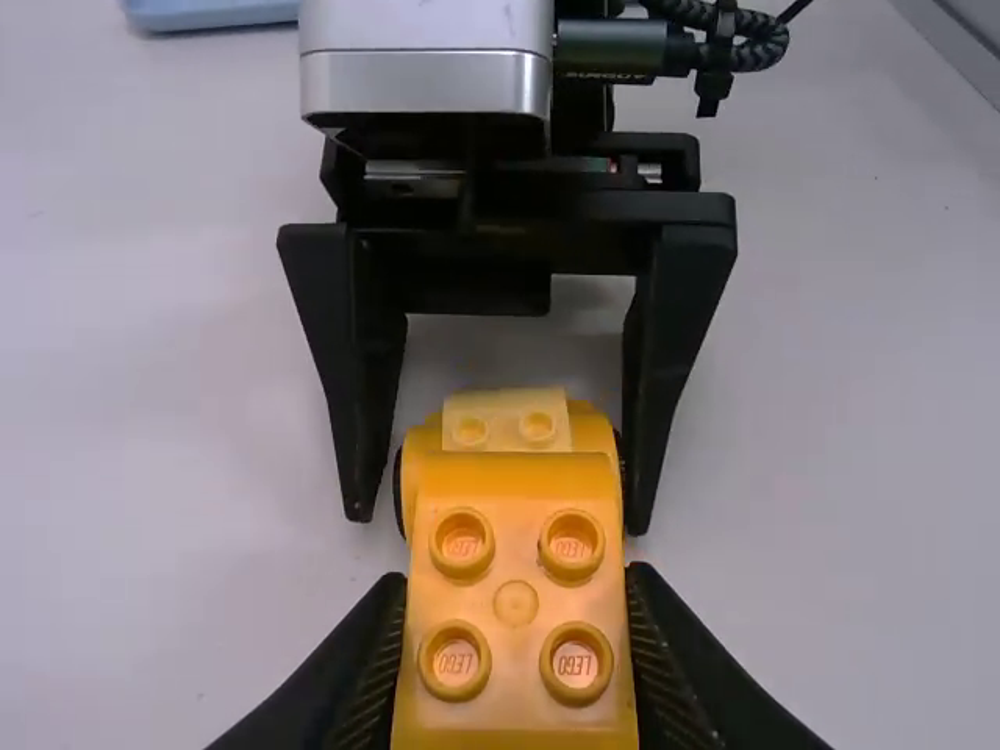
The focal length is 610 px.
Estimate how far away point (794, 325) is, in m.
0.219
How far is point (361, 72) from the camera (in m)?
0.097
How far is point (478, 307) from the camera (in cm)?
19.7
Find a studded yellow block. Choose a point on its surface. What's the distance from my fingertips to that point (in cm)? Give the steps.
Where the fingertips would meet: at (516, 602), depth: about 9.5 cm
Studded yellow block: at (516, 639), depth: about 8.3 cm
Ahead = object depth - fingertip depth = 8.3 - 9.5 = -1.2 cm
Right of the fingertips: about 0.0 cm
Down from the fingertips: about 0.1 cm
Total distance = sqrt(ahead^2 + right^2 + down^2) = sqrt((-1.2)^2 + 0.0^2 + 0.1^2) = 1.2 cm
